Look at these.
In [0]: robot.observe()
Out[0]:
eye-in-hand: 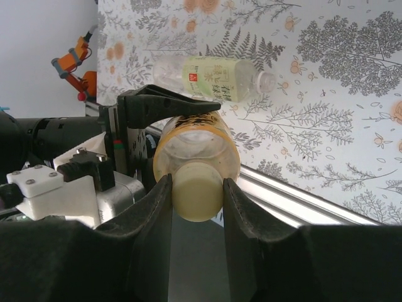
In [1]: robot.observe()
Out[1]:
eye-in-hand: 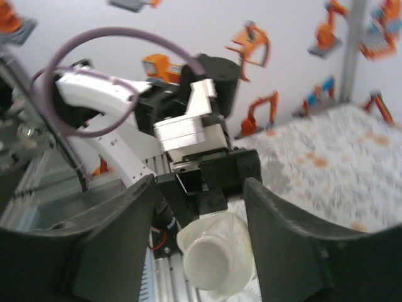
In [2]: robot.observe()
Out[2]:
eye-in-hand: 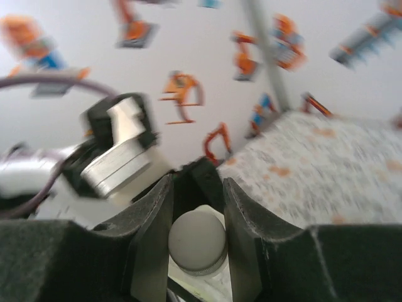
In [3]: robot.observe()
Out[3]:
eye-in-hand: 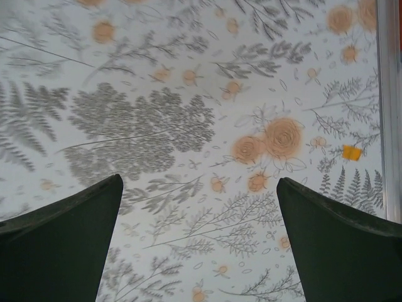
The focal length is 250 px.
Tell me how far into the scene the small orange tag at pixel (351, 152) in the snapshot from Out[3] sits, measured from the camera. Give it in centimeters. 28.7 cm
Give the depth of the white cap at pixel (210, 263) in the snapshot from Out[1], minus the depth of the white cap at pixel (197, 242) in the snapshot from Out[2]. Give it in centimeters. 3.4 cm
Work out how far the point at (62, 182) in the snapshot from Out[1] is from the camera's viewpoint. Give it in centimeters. 91.3 cm
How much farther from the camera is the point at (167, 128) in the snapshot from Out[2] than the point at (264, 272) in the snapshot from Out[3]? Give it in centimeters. 55.1 cm
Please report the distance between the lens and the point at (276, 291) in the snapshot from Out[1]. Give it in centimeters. 8.5 cm
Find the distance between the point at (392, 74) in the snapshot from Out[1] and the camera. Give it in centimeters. 75.7 cm
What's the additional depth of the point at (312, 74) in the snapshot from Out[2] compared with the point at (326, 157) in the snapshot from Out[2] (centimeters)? 13.7 cm
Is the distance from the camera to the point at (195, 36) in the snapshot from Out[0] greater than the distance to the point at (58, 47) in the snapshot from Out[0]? no
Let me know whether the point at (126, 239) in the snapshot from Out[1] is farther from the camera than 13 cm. no
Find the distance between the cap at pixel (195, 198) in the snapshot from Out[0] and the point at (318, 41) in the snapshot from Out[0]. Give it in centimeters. 28.9 cm
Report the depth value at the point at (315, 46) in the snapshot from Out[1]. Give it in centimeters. 82.9 cm
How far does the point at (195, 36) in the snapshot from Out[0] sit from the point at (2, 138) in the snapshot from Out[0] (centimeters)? 35.9 cm
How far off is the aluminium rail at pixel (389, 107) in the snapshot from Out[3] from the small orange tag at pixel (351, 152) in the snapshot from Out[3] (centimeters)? 7.3 cm
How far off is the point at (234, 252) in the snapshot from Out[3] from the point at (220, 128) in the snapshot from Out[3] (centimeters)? 14.2 cm
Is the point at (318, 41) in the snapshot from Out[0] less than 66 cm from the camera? yes
